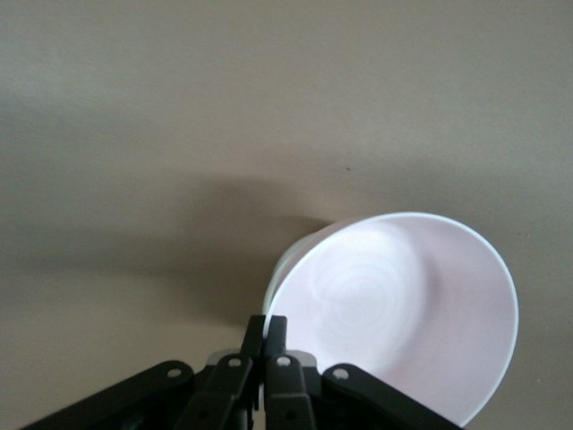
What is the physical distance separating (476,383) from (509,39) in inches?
9.88

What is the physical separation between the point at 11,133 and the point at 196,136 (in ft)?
0.39

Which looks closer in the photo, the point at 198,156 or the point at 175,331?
the point at 198,156

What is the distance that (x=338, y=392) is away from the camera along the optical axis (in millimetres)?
104

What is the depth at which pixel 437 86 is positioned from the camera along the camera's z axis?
0.868ft

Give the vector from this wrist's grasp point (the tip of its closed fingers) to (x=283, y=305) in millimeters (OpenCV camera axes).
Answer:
(7, -14, 29)

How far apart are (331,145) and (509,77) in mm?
154

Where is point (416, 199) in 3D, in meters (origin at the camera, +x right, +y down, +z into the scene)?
(0.103, -0.016, 0.281)

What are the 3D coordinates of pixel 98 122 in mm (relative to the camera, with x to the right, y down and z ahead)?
(-129, -65, 232)

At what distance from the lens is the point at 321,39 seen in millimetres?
244

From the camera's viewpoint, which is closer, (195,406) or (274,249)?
(195,406)

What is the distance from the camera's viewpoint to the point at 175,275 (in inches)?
10.29

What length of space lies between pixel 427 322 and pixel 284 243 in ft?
0.38

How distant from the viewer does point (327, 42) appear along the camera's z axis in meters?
0.24

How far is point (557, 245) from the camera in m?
0.31

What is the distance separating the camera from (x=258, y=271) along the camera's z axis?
27.1 centimetres

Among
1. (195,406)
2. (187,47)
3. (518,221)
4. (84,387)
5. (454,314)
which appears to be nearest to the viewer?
(195,406)

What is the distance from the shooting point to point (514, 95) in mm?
275

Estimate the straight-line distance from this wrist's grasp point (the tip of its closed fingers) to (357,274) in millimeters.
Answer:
71

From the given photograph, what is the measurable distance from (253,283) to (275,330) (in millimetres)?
127

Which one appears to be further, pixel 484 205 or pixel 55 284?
pixel 484 205

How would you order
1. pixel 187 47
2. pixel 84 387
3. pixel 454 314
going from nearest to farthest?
pixel 454 314
pixel 187 47
pixel 84 387

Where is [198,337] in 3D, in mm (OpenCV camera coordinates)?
(-72, 94, 274)

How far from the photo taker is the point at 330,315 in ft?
0.67

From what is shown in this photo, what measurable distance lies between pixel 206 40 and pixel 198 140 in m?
0.07

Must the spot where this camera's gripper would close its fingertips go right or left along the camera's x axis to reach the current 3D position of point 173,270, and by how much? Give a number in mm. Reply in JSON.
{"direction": "left", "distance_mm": 77}

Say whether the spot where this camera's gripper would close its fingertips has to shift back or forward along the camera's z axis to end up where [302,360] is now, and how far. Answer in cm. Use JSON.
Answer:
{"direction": "back", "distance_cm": 3.4}
